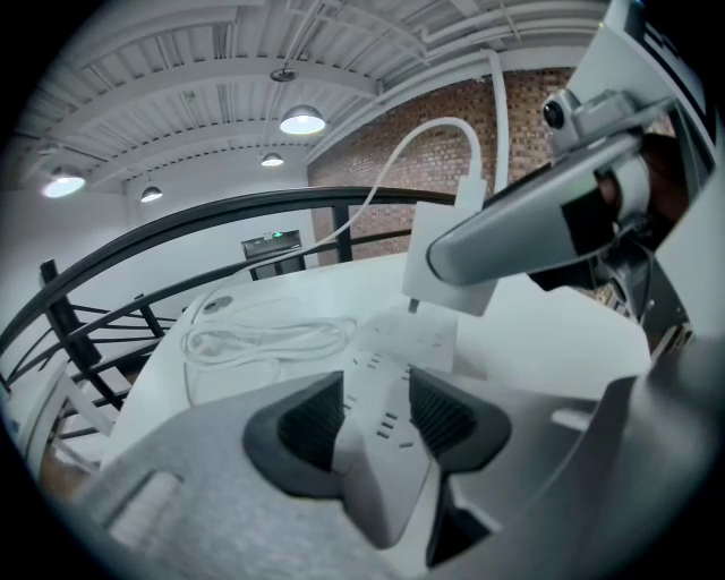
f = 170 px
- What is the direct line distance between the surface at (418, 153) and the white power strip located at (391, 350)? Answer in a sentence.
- The vector from the surface at (418, 153) to the white power strip located at (391, 350) has a length of 245.2 cm.
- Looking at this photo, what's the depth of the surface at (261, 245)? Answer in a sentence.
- From the viewpoint of this photo, the surface at (261, 245) is 445.0 cm away.
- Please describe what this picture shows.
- A wide-angle view from a gripper shows its dark-padded jaws around a white power strip over a white table, while another robotic arm holds a white charger with a cable in a room with a brick wall and hanging lamps.
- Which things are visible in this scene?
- Power strip, charger, white cables, table, grippers, black railing, hanging lamps, brick wall
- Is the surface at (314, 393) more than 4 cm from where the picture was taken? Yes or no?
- Yes.
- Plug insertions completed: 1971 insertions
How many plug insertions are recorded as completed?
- 1971 insertions
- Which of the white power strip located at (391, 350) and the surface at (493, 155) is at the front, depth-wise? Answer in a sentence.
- The nearer to the camera, of the white power strip located at (391, 350) and the surface at (493, 155), is the white power strip located at (391, 350).
